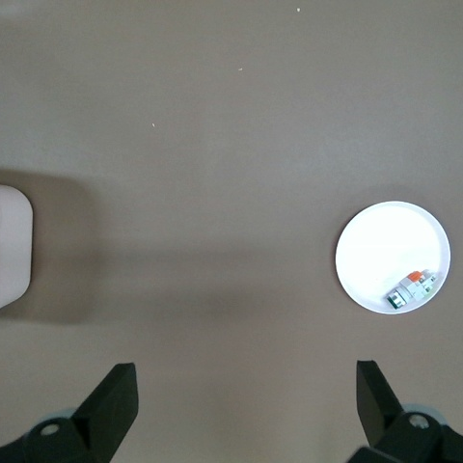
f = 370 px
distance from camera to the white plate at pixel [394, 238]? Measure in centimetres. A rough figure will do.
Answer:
From where the picture was taken, the white plate at pixel [394, 238] is about 61 centimetres away.
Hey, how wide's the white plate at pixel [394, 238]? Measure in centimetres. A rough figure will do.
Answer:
The span of the white plate at pixel [394, 238] from edge to edge is 19 centimetres.
